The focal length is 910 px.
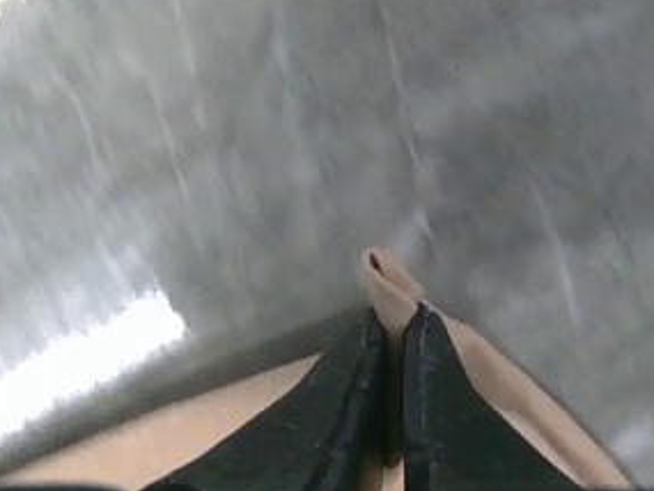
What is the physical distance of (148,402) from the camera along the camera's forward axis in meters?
0.17

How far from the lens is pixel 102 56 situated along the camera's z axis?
146mm

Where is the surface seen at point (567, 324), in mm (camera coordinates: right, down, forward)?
(46, 15, 170)

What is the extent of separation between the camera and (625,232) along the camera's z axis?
6.44 inches

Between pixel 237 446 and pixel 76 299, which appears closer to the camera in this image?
pixel 237 446

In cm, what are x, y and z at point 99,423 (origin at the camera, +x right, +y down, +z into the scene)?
(-4.1, 3.2, 17.0)

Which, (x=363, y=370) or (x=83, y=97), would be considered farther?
(x=83, y=97)

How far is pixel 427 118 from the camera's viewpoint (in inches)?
6.02

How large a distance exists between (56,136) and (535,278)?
0.285 ft

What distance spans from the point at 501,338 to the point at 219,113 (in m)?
0.07

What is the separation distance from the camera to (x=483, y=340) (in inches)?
6.68

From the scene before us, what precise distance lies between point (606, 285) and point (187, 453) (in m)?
0.09

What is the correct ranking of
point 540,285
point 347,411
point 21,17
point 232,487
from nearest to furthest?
point 232,487 → point 347,411 → point 21,17 → point 540,285

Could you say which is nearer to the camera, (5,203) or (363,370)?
(363,370)

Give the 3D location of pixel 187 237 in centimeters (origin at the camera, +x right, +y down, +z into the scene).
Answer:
(-2.3, -0.1, 15.8)

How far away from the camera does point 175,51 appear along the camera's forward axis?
0.479 feet

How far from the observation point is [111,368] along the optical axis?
6.53 inches

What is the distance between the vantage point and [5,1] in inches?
5.58

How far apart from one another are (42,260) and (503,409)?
0.293 ft

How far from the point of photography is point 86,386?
0.548 feet

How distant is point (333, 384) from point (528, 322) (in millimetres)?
69

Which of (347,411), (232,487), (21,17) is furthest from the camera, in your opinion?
(21,17)
